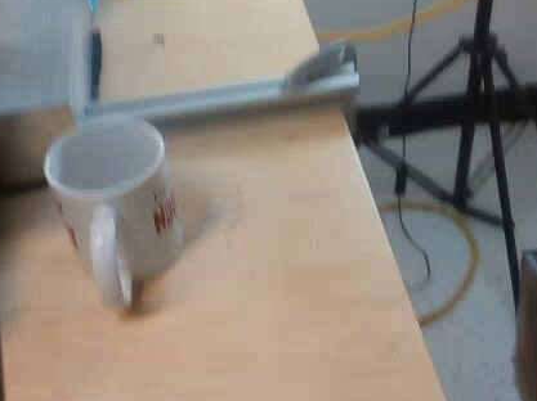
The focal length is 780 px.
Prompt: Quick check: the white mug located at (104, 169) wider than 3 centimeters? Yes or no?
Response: yes

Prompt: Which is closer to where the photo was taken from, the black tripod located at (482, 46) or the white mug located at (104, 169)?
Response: white mug

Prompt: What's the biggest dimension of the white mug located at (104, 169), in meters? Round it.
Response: 0.12

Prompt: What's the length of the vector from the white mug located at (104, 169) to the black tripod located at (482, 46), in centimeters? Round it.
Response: 87

